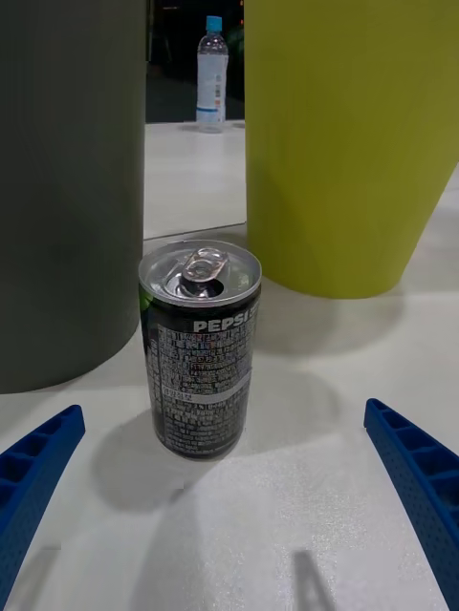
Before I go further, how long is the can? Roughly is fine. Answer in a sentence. In the real world, the longest dimension of the can is about 11 cm.
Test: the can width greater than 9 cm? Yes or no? No
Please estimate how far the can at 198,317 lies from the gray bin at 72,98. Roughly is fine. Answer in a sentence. The distance separating the can at 198,317 and the gray bin at 72,98 is roughly 11 cm.
